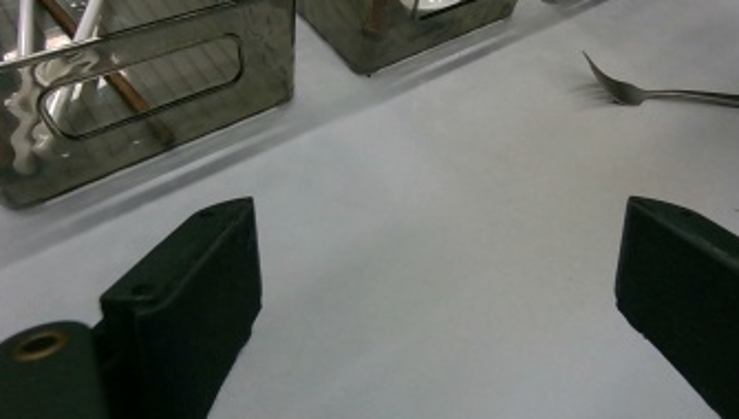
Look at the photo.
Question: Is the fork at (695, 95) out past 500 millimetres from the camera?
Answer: no

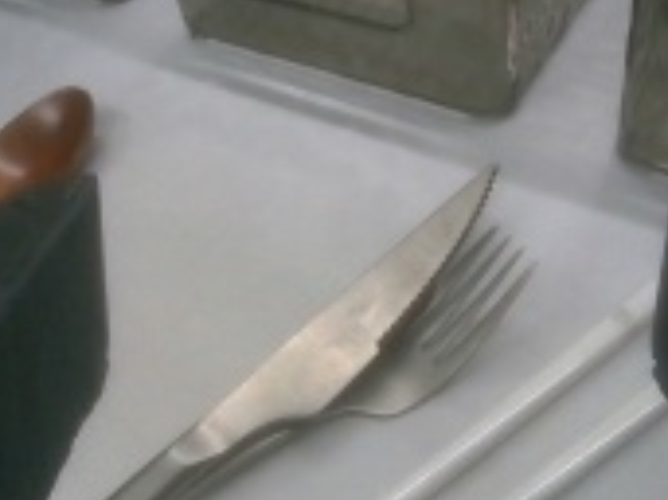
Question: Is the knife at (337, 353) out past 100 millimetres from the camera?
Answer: yes

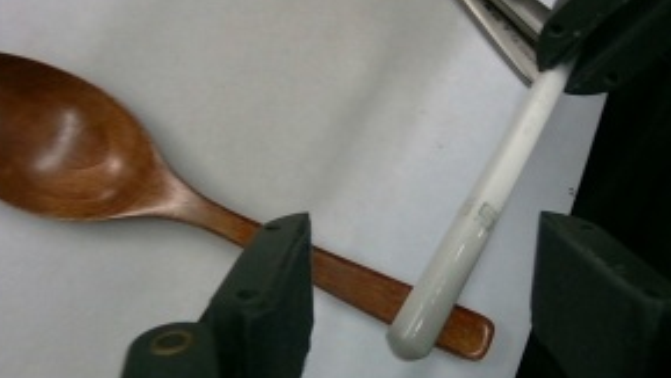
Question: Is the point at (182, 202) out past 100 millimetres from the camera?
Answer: yes

